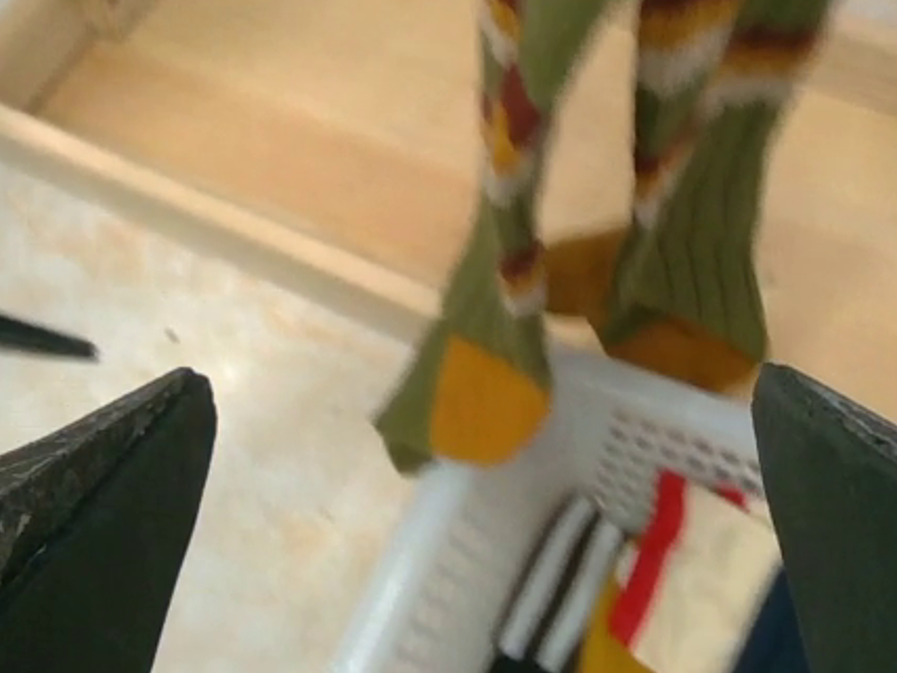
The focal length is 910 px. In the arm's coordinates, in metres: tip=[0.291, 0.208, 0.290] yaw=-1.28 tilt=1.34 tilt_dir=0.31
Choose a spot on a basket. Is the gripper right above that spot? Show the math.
Basket: at (633, 424)
Where the gripper would land: (522, 590)
Error right in the image ≈ 0.043 m
Error up in the image ≈ 0.051 m
Image right, in the arm's axes = (cos(yaw), sin(yaw)) = (cos(-1.28), sin(-1.28)) = (0.287, -0.958)
Image up, in the arm's axes = (-sin(yaw), cos(yaw)) = (0.958, 0.287)
Move = error right * image right + error up * image up = 0.043 * (0.287, -0.958) + 0.051 * (0.958, 0.287) = (0.061, -0.027) m
Goal = tip + move = (0.291, 0.208) + (0.061, -0.027) = (0.352, 0.181) m
Distance to move = sqrt(0.061^2 + (-0.027)^2) = 0.067 m
Lined up (within 0.02 m)? 0.067 >= 0.02, so no
